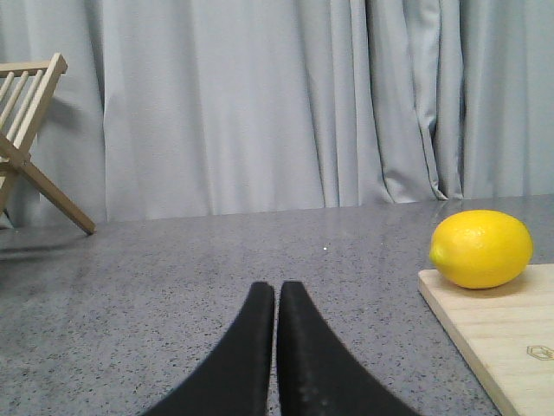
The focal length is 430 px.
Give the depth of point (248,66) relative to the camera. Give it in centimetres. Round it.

roughly 69 cm

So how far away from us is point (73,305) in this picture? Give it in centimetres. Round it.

roughly 43 cm

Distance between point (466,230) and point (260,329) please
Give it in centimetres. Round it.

roughly 30 cm

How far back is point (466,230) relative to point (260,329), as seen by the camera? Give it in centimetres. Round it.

roughly 26 cm

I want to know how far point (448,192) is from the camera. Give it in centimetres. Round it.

roughly 72 cm

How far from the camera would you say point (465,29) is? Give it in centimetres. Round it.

roughly 67 cm

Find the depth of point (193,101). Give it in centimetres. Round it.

roughly 71 cm

